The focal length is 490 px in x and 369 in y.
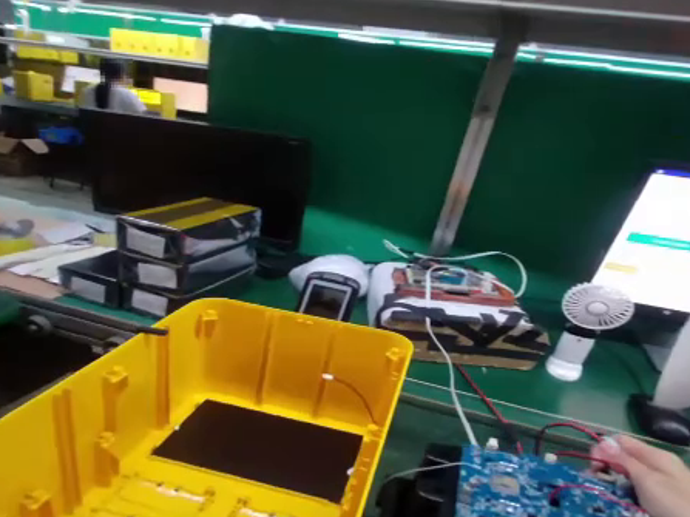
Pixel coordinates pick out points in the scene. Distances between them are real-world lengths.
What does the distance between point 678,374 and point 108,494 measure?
20.49 inches

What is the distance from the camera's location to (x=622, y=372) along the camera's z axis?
76.7 cm

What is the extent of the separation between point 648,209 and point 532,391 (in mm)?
413

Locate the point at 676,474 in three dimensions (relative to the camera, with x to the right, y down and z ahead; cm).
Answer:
(22.8, 19.7, 32.6)

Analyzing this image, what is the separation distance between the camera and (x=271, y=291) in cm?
101.2

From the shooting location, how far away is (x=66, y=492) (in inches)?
16.32

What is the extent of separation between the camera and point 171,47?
4.12m

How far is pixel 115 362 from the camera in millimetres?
410

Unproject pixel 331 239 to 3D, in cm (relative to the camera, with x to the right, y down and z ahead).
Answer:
(-3.0, -6.0, 113.4)

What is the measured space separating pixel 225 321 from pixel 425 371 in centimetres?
31.8

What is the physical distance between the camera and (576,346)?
2.352ft

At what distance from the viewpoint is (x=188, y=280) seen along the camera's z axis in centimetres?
72.4

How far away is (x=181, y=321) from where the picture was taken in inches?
21.18

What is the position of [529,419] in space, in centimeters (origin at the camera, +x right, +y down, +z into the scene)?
(24.2, 27.8, 62.7)

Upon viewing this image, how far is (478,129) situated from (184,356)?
26.58 inches

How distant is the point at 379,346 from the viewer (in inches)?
19.58

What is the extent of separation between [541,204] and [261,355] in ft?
2.60
